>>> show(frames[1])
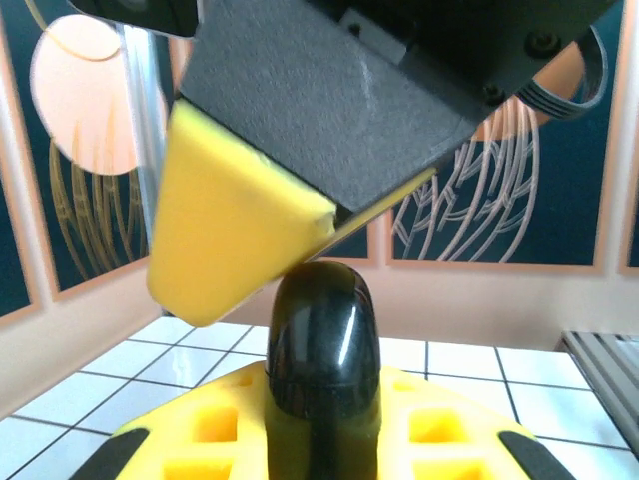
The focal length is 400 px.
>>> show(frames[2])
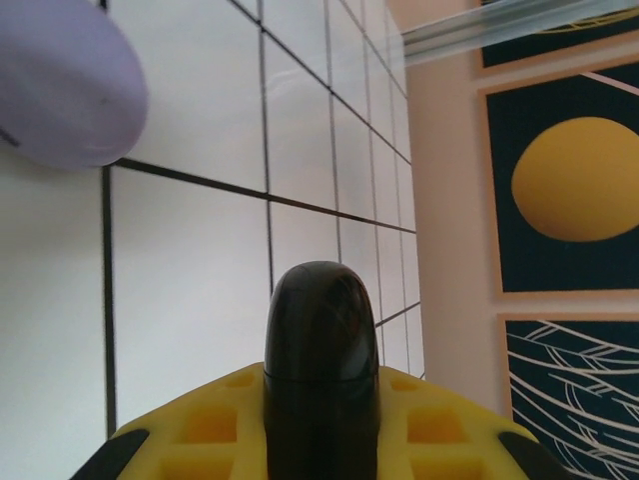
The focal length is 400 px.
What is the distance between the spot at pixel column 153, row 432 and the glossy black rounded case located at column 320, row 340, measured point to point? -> 3.1 cm
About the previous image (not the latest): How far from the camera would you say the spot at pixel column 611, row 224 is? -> 58.4 cm
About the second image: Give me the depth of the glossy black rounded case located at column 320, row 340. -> 6.5 cm
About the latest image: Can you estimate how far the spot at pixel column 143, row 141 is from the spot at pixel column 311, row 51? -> 18.8 cm
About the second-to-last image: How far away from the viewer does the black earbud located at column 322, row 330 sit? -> 6.7 cm
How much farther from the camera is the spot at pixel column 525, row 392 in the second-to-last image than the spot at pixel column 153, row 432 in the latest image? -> 42.4 cm
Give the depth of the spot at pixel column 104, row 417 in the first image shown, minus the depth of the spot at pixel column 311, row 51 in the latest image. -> 18.6 cm
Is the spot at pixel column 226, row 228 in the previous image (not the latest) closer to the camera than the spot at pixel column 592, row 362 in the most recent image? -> Yes
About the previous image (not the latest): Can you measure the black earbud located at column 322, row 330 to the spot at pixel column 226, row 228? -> 2.4 cm
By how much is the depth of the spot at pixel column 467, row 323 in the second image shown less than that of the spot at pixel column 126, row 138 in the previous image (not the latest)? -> 10.2 cm
